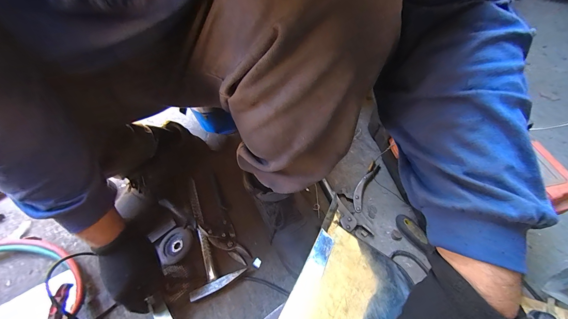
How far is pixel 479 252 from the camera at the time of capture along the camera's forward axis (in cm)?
17.5

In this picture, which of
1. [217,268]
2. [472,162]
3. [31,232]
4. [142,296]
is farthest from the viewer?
[31,232]

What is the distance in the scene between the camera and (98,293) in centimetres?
51.3

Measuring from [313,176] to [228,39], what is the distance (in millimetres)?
201

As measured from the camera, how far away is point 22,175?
276 millimetres

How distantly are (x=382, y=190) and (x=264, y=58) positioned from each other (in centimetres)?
52.6

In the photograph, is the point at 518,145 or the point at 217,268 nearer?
the point at 518,145

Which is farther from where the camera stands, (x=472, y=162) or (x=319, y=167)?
(x=319, y=167)

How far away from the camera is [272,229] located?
0.496 m

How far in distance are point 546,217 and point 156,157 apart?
24.27 inches

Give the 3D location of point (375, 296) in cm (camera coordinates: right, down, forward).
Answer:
(10.2, 15.2, 27.0)

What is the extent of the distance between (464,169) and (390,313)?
17.4cm

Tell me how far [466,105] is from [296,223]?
0.370 metres

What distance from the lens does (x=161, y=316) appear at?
0.447 m

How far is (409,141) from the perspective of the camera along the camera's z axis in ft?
0.790

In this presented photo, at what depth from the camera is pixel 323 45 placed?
0.171 m

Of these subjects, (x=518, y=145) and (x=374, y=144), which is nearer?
(x=518, y=145)

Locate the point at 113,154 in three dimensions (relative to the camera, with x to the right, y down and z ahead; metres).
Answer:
(-0.308, -0.010, 0.440)

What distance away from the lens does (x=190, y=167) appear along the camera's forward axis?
0.592m

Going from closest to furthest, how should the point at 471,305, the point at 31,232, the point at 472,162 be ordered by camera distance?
1. the point at 471,305
2. the point at 472,162
3. the point at 31,232

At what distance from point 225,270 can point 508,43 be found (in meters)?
0.561

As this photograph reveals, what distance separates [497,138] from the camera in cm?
18.6

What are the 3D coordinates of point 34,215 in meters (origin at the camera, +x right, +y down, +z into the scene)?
(-0.317, 0.071, 0.309)
